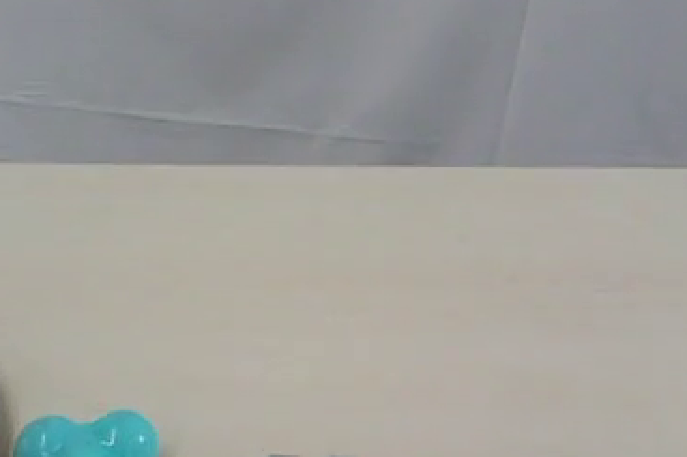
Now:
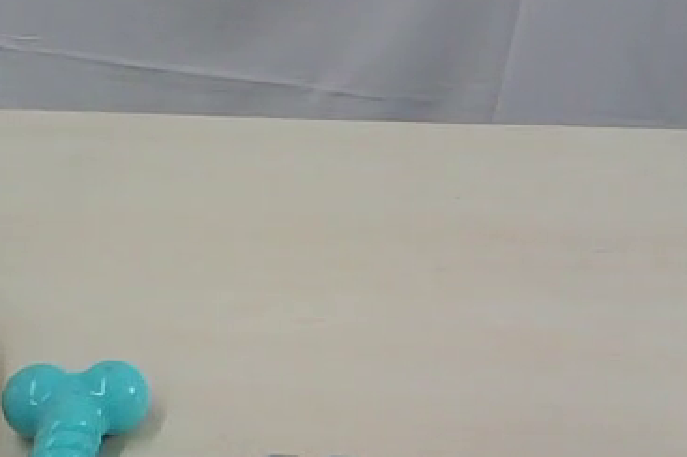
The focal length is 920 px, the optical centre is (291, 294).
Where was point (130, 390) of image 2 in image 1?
[139, 439]
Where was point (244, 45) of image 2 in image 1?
[247, 95]
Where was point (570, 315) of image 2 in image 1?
[575, 354]
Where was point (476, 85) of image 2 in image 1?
[477, 127]
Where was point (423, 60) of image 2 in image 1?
[424, 105]
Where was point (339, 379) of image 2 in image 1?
[348, 422]
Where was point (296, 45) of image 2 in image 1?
[299, 93]
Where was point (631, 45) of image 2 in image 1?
[629, 85]
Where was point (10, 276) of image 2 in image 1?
[20, 327]
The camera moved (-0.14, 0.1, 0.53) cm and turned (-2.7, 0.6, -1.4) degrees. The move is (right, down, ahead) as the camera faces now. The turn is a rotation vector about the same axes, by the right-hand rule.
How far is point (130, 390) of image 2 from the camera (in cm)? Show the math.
In image 1: (139, 439)
Lens distortion: small
Corrected for the turn = (139, 439) rotated by (2.7, -0.6, 1.4) degrees = (127, 391)
Shift in x = 127 - 130 = -3 px, too small to triangulate
Depth by eye ≈ 38.8 cm
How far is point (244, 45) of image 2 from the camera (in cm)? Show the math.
In image 1: (247, 95)
Lens distortion: small
Corrected for the turn = (247, 95) rotated by (2.7, -0.6, 1.4) degrees = (242, 48)
Shift in y = 48 - 45 = 3 px, too small to triangulate
Depth by eye ≈ 101.5 cm
